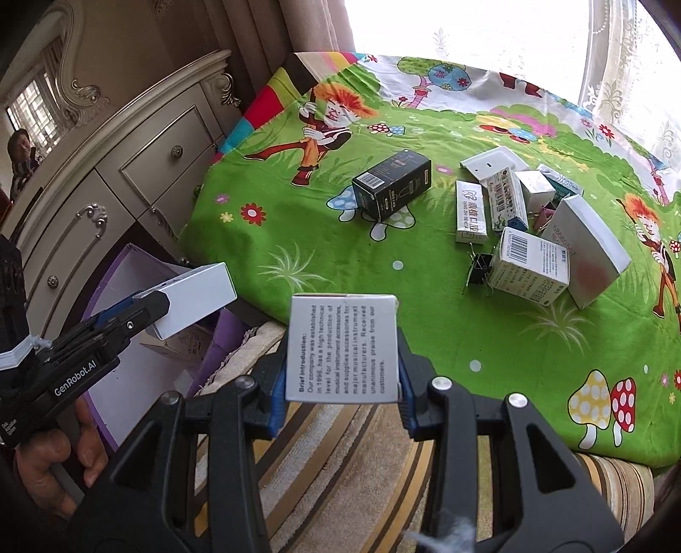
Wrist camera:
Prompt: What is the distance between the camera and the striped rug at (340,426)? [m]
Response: approximately 0.136 m

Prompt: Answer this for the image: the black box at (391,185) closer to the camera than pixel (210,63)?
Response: yes

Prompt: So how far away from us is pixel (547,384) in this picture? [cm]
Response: approximately 14.8 cm

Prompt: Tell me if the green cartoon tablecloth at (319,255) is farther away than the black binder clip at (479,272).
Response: yes

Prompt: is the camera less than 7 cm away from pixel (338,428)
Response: no

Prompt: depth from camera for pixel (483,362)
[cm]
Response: approximately 17.4 cm

